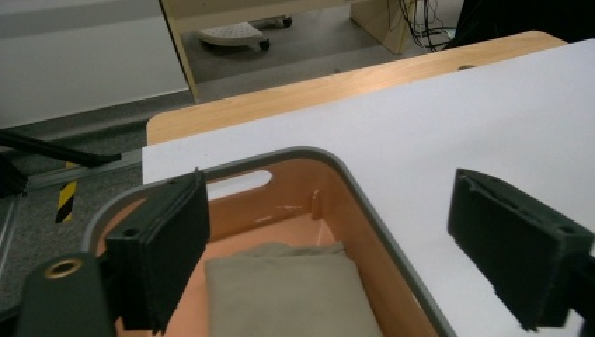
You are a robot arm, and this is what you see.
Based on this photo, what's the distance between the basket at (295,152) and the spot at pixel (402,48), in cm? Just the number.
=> 166.5
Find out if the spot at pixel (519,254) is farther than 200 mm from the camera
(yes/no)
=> No
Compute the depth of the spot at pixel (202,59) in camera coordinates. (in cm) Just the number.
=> 171.7
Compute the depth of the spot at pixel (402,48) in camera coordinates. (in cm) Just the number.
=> 167.9
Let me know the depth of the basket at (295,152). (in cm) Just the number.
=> 26.0
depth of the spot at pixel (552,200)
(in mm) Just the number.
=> 327
